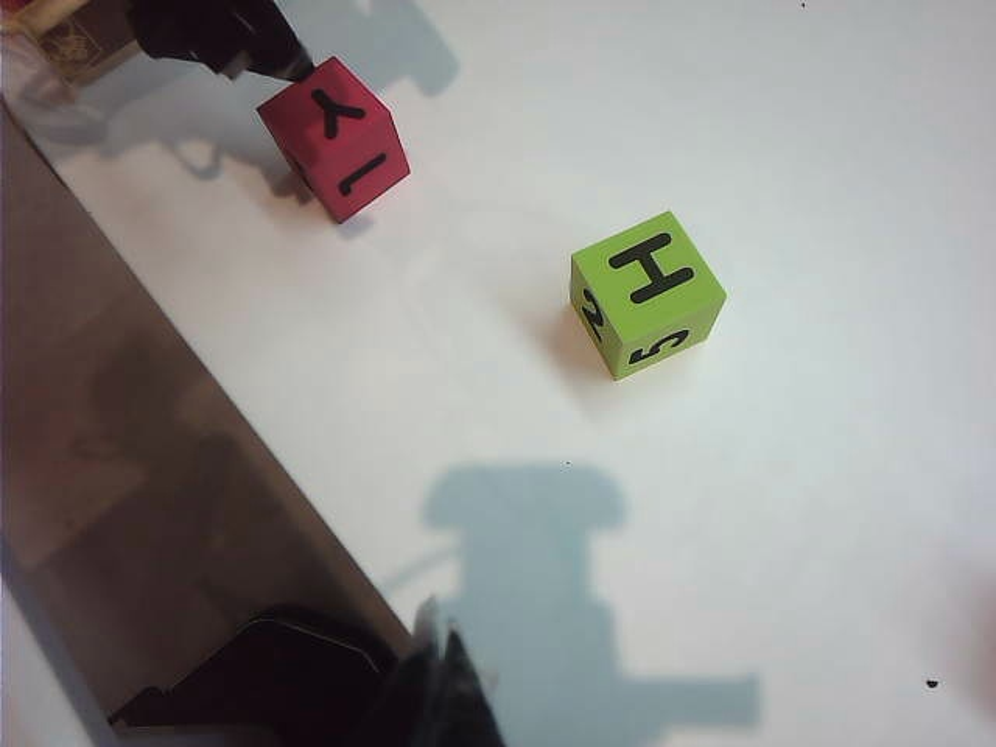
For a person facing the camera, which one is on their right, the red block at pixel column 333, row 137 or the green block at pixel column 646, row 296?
the red block
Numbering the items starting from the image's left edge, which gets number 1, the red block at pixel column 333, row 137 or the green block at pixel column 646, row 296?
the red block
